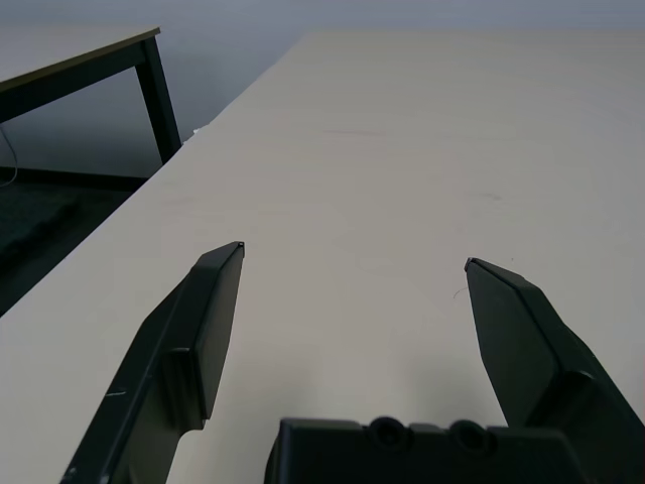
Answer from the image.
(1) What distance separates the point at x=103, y=433 from the camera? Report lengths in m.
Solution: 0.061
(2) nearer the camera? the point at x=110, y=368 or the point at x=109, y=406
Solution: point at x=109, y=406
(3) In three-dimensional space, how far apart are the point at x=183, y=352 and the point at x=110, y=368? Report lengths in m.
Solution: 0.120
(4) Estimate the camera's range to the point at x=183, y=352. Report lengths in m.
Solution: 0.077
(5) Distance between the point at x=88, y=465 and the point at x=103, y=433 please
Report lengths in m.
Solution: 0.005
(6) How far is the point at x=88, y=465 from me, looking through this camera? Report lengths in m.
Solution: 0.057
